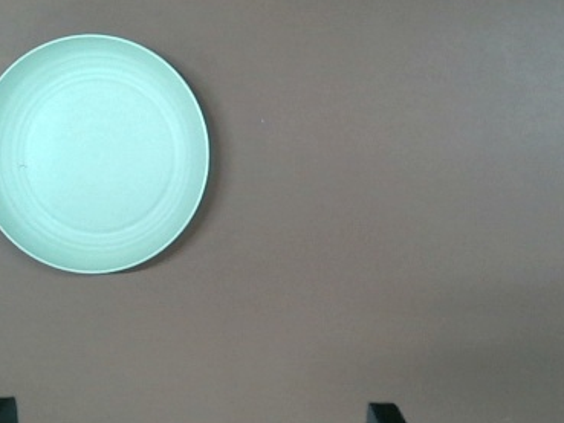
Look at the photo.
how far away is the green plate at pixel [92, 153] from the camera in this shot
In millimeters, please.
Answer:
563
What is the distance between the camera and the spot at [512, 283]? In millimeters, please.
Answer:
589
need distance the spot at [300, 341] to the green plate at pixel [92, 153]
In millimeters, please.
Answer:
274
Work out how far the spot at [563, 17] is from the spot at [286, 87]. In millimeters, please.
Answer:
270
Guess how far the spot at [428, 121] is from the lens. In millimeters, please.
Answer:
578
